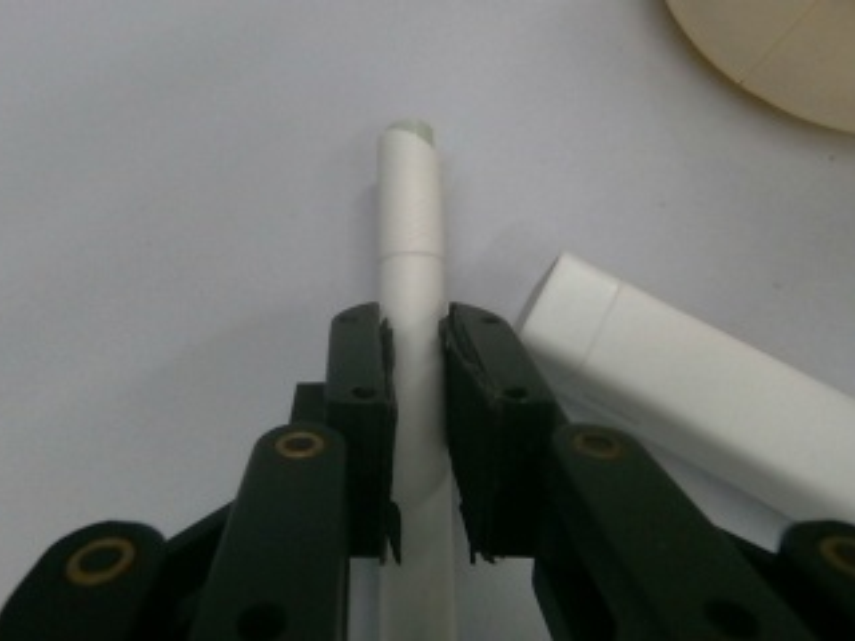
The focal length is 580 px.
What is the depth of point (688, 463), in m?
0.112
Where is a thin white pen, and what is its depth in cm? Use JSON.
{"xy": [410, 252], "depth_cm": 9.9}
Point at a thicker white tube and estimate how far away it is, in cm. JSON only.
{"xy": [722, 401], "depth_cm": 9.5}
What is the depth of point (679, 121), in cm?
13.2
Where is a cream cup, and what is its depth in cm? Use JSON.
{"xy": [818, 68], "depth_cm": 11.1}
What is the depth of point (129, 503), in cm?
11.2
